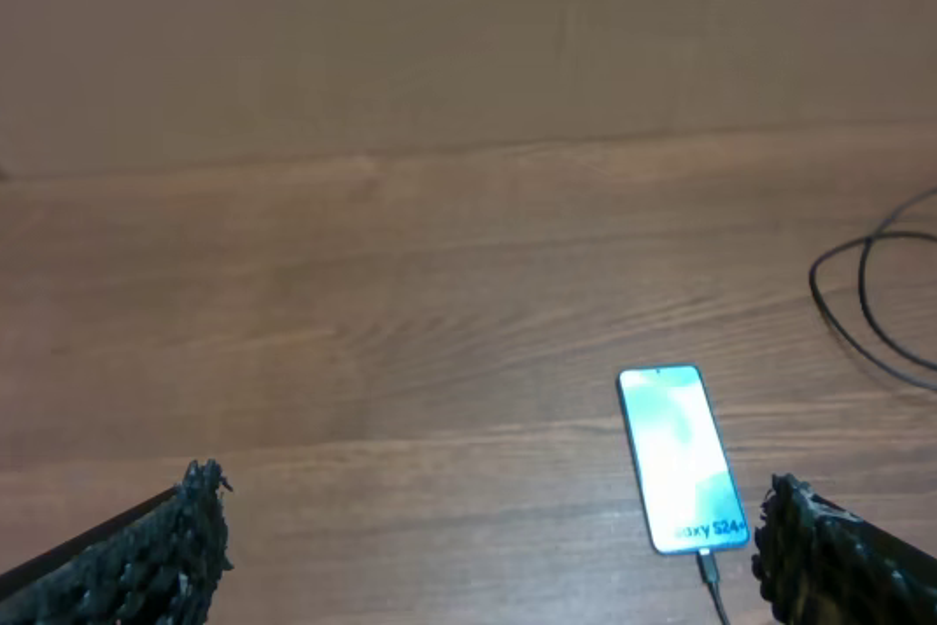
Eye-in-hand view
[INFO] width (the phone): 7.6 centimetres
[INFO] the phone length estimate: 15.5 centimetres
